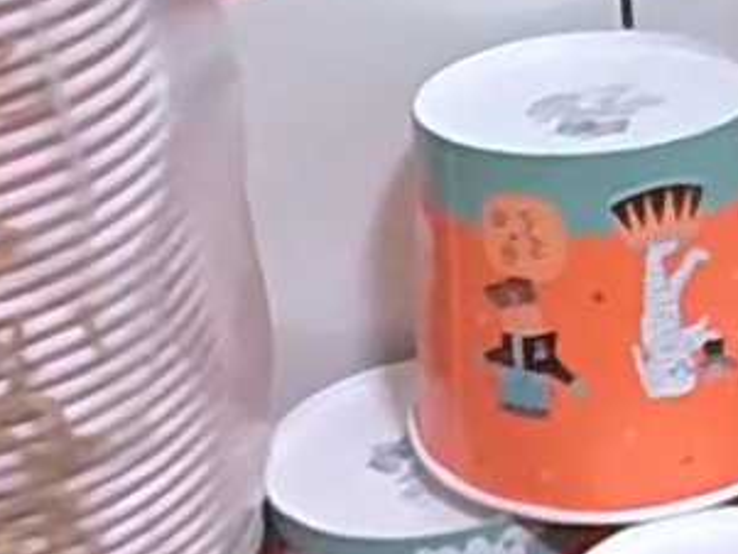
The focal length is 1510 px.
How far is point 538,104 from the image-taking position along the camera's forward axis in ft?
1.87

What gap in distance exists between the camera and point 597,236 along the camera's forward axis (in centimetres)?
50.4

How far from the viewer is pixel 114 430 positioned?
0.49 metres

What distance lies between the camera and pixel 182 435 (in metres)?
0.50

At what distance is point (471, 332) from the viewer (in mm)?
543

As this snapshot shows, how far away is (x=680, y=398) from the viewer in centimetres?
52.3

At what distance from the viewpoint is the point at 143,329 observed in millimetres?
479

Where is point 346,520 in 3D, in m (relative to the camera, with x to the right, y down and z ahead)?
(-0.008, 0.091, 0.576)

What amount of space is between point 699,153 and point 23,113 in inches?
8.47

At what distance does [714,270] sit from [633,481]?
8.1cm

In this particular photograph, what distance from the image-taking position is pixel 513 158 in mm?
506

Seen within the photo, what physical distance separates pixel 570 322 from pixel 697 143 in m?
0.07

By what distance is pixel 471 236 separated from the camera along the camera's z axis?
0.53 metres

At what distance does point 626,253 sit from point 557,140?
0.06 meters

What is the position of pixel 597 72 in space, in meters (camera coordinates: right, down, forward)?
(0.089, -0.081, 0.589)

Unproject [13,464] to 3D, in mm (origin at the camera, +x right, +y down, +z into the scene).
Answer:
(-104, 56, 473)
